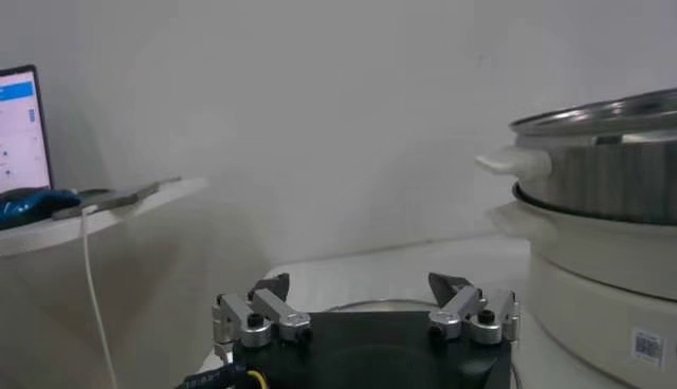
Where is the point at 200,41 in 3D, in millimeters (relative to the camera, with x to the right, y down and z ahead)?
(-267, -305, 669)

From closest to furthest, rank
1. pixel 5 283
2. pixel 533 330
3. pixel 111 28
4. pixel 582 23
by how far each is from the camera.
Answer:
pixel 533 330, pixel 582 23, pixel 111 28, pixel 5 283

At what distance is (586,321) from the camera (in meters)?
0.292

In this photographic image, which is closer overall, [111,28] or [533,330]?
[533,330]

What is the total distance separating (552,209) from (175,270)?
74.9 cm

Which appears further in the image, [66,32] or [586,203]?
[66,32]

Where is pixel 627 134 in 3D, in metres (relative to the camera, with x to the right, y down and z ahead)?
(0.193, -0.044, 0.231)

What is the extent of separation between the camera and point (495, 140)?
633 millimetres

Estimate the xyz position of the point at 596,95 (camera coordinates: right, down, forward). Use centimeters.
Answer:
(44.2, -18.0, 59.4)

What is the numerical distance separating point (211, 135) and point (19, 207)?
0.366 meters

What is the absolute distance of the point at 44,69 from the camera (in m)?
0.726

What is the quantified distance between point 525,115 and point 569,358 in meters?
0.434

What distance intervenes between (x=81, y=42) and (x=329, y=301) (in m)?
0.715

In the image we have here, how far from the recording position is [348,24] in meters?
0.626

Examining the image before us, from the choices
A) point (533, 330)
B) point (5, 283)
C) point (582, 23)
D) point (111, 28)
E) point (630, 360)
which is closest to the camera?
point (630, 360)

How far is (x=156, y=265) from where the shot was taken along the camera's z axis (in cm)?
78.5

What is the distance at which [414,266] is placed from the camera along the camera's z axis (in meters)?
0.597

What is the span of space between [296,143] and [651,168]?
21.59 inches

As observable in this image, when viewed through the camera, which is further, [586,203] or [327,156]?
[327,156]

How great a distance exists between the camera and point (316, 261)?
0.713 meters

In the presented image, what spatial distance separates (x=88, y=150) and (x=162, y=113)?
199 millimetres

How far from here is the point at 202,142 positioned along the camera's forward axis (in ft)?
2.329

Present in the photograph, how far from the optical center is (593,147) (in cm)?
25.1
